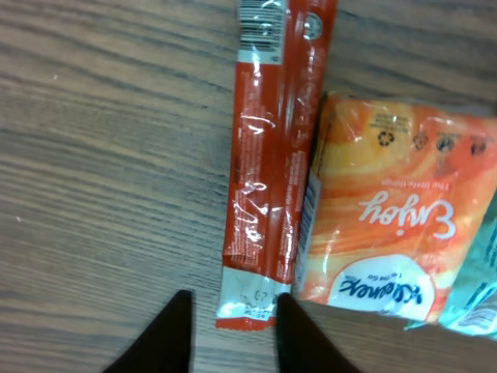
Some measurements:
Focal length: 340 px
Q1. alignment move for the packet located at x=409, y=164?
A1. 50 mm right, 36 mm up.

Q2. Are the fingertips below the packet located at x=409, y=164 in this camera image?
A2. Yes.

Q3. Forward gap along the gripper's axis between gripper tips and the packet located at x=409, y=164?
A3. 19 mm.

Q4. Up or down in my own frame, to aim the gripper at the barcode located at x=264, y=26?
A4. Up.

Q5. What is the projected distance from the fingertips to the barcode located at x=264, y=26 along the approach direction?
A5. 30 mm.

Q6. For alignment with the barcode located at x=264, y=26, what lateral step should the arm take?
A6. 7 mm right.

